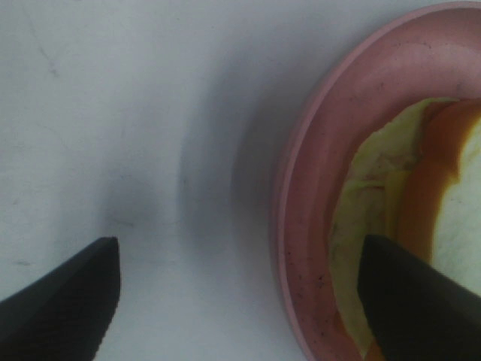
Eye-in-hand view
how much do i slide the jaws over and up or down so they're lined up on the pink plate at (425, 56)
Roughly is fine. Answer: Slide 95 mm to the right and 56 mm up.
Tell me the distance from the viewpoint to the pink plate. Roughly is fine. Answer: The depth is 191 mm.
